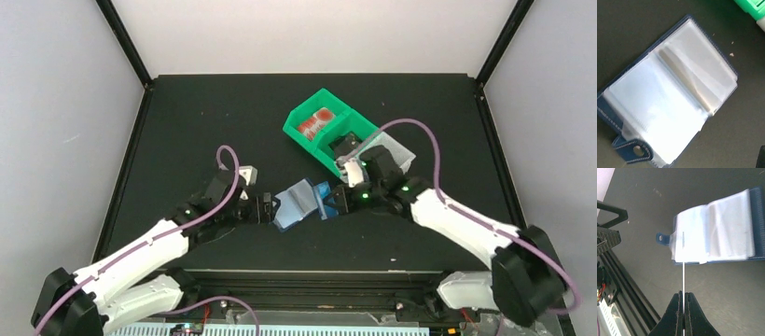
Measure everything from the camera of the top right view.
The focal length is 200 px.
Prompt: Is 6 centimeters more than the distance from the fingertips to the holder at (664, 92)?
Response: nope

